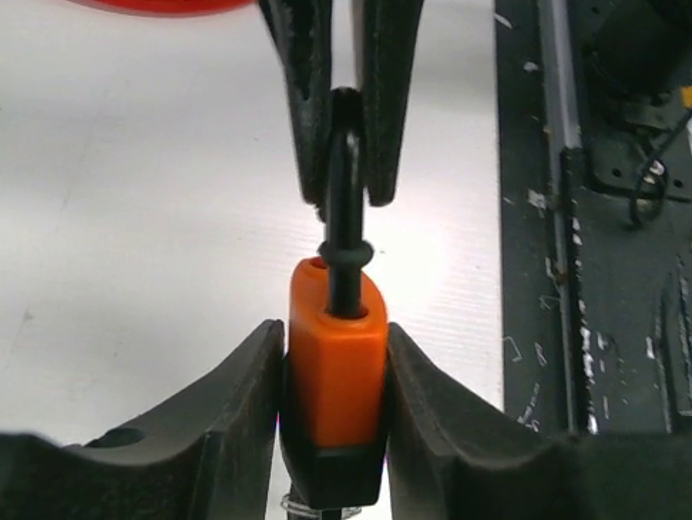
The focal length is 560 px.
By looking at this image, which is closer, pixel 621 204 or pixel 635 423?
pixel 635 423

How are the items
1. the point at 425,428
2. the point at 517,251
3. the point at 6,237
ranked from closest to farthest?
1. the point at 425,428
2. the point at 6,237
3. the point at 517,251

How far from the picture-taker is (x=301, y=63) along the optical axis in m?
0.09

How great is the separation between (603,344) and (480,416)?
244 millimetres

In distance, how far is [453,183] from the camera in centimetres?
33.1

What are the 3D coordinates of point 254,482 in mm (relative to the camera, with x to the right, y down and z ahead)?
(-15, 35, 87)

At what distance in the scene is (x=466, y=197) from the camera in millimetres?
328

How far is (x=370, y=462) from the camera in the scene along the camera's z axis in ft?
0.37

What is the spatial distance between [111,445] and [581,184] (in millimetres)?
330

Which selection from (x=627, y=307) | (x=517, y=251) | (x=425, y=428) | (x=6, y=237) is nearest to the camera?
(x=425, y=428)

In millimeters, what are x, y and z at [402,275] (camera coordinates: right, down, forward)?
(30, 9, 301)

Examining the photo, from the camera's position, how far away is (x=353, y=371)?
10.6 cm

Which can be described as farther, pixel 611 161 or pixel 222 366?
pixel 611 161

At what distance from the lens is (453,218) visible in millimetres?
320

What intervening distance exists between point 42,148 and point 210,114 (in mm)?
94

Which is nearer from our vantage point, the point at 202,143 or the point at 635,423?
the point at 635,423

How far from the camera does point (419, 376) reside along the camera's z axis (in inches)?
4.05

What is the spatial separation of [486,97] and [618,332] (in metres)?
0.17

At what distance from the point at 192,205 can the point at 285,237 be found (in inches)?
2.09

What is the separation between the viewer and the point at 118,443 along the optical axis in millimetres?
70

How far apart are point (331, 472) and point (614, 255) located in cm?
26.8

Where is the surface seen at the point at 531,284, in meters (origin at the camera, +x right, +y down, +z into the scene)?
(0.110, 0.014, 0.328)

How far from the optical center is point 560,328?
0.32m
